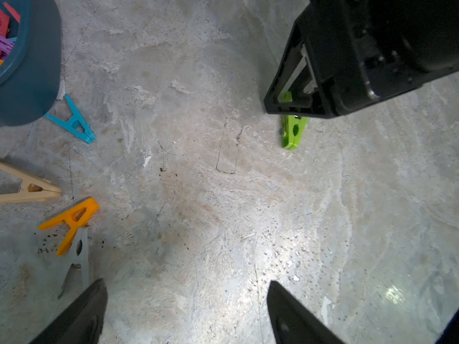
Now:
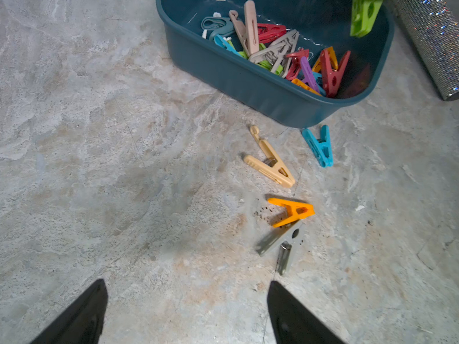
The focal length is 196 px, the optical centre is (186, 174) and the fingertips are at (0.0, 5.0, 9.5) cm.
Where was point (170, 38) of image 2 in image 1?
out of view
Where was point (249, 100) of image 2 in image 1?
out of view
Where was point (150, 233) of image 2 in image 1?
out of view
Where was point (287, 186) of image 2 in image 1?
[57, 196]
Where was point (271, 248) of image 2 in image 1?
[68, 281]
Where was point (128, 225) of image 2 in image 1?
out of view
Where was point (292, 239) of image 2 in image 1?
[79, 256]
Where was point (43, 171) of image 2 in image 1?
out of view
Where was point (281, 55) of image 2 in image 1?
out of view
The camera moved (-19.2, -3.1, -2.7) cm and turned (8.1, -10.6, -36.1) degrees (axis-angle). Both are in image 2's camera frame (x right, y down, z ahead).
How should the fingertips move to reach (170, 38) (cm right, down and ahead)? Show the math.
Same point in image 1: out of view, so can't triangulate
Depth by eye ≈ 22.5 cm
Right of the camera ≈ -1.9 cm
Down from the camera ≈ -14.6 cm
From the fingertips = (right, down, depth) − fingertips = (-1.9, -14.6, 22.5) − (0.0, 5.0, 9.5) = (-1.9, -19.6, 13.0) cm
Between the fingers? no
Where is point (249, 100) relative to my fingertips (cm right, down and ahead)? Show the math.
Same point in image 1: out of view, so can't triangulate
Depth by eye ≈ 23.4 cm
Right of the camera ≈ 7.6 cm
Down from the camera ≈ -8.3 cm
From the fingertips = (right, down, depth) − fingertips = (7.6, -8.3, 23.4) − (0.0, 5.0, 9.5) = (7.6, -13.3, 13.9) cm
Between the fingers? no
